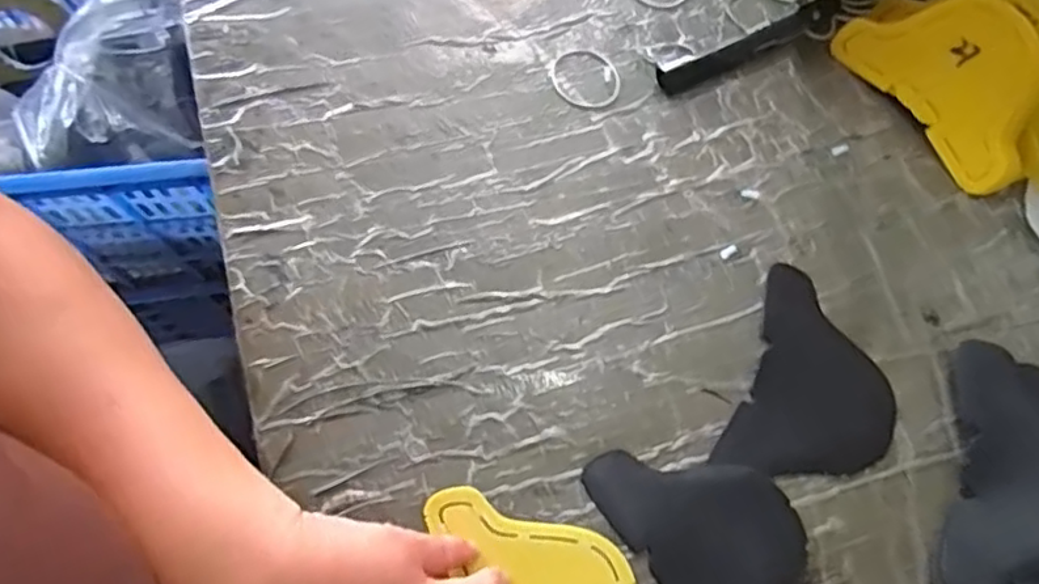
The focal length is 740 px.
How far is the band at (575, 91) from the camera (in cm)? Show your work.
Edge pixels: (548, 80), (621, 80)
True span ≈ 4.9 cm
Span in pixels = 621 − 548 = 73 px
Depth = focal length × true span / span in pixels = 740 × 4.9 / 73 = 49.7 cm
